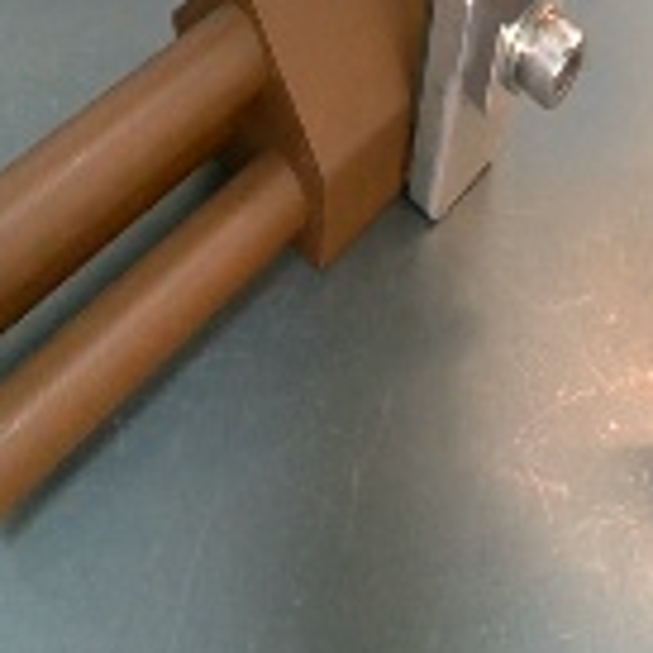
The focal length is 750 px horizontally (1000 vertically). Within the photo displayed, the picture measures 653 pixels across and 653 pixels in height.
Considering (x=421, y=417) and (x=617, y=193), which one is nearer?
(x=421, y=417)

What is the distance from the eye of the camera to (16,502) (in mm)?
114

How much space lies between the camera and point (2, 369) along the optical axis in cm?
12.3

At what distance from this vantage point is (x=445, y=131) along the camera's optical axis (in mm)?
129

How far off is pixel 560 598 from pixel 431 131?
0.198 feet

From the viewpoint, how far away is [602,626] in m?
0.11

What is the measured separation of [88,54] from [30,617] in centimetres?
9.0

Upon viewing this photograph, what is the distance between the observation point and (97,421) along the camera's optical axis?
11.9 centimetres

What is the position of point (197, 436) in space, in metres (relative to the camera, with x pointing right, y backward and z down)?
(-0.020, -0.119, 0.013)

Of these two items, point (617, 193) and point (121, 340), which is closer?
point (121, 340)

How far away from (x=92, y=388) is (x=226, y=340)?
0.075 ft

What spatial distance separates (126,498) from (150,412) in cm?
1.1

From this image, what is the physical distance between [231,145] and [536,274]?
0.06 m

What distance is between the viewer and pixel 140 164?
116mm

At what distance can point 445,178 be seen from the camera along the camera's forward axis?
0.13m

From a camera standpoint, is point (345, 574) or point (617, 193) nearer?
point (345, 574)

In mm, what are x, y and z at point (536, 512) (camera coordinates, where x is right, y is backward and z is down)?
(31, -115, 21)

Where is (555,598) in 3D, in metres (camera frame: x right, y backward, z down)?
(0.033, -0.110, 0.029)

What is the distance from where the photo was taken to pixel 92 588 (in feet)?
0.36

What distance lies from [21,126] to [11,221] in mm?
46

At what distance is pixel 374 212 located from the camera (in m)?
0.14
